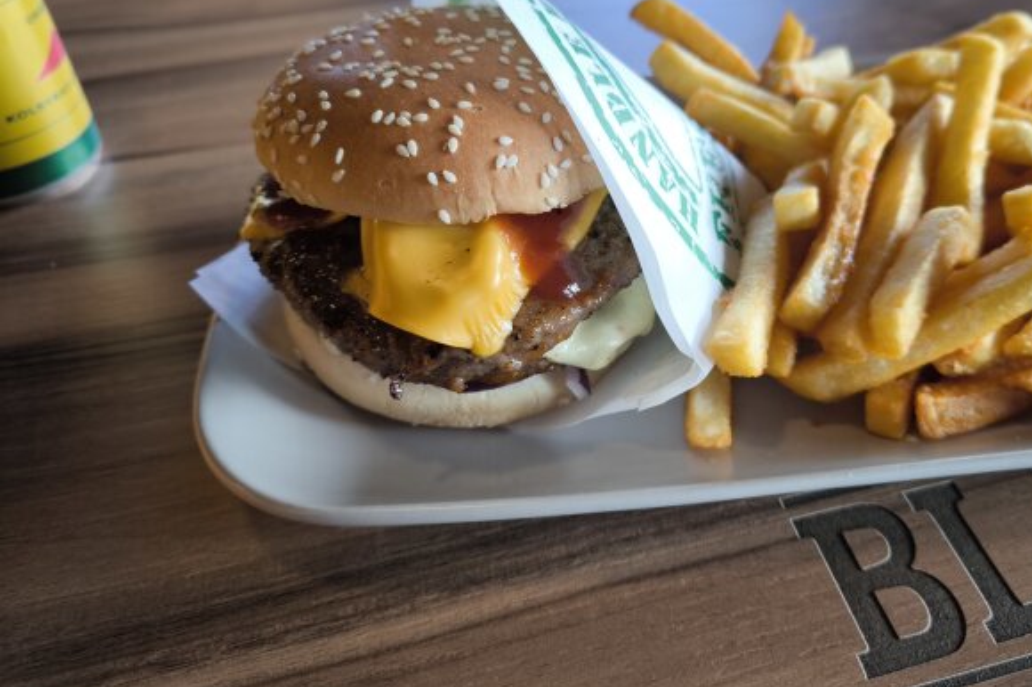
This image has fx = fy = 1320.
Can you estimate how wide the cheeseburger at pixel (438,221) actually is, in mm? 104 millimeters.
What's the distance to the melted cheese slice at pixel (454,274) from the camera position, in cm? 39 centimeters.
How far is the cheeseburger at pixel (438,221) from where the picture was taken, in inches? 15 inches.
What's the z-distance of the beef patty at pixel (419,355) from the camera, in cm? 39 centimeters.
